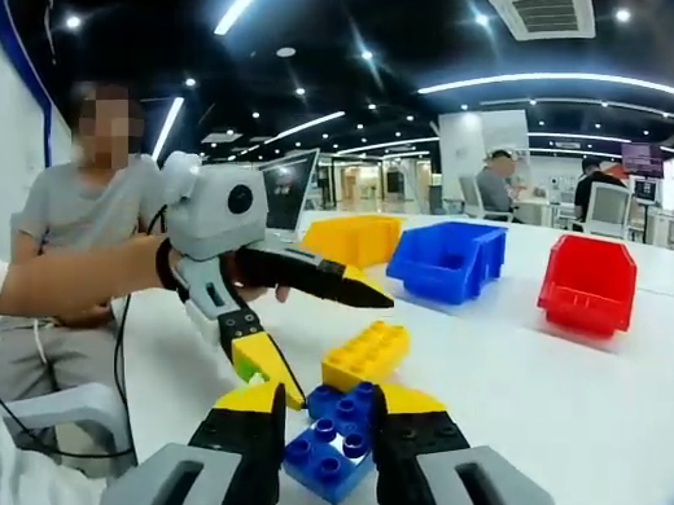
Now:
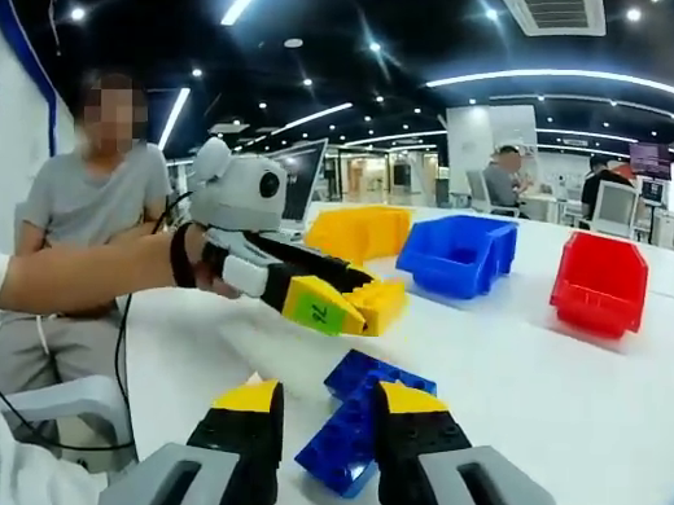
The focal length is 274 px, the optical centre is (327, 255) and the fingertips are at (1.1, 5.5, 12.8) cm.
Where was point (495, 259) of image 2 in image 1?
[484, 264]
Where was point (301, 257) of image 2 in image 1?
[293, 266]
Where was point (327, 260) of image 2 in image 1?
[321, 269]
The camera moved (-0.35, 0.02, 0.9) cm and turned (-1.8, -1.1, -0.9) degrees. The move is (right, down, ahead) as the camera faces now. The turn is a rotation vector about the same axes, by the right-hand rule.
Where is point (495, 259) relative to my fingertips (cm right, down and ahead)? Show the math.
Match in image 1: (484, 264)
Lens distortion: too large to triangulate
Depth ≈ 28.6 cm
Right of the camera ≈ 20.3 cm
Down from the camera ≈ 0.5 cm
From the fingertips = (right, down, depth) − fingertips = (20.3, 0.5, 28.6) − (1.1, 5.5, 12.8) = (19.2, -5.0, 15.8) cm
Is that point where the fingertips would close? no
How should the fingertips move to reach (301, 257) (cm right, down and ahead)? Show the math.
Match in image 1: (293, 266)
Lens distortion: small
With the camera's turn undone = (293, 266) rotated by (1.8, 1.1, 0.9) degrees = (298, 257)
Shift in x = 298 − 301 = -3 px, too small to triangulate
Depth ≈ 23.4 cm
Right of the camera = (x − centre x) × depth / focal length = (301 − 327) × 23.4 / 274 = -2.2 cm
Down from the camera = (y − centre y) × depth / focal length = (257 − 255) × 23.4 / 274 = 0.2 cm
From the fingertips = (right, down, depth) − fingertips = (-2.2, 0.2, 23.4) − (1.1, 5.5, 12.8) = (-3.3, -5.3, 10.6) cm
Is that point where the fingertips would close? no
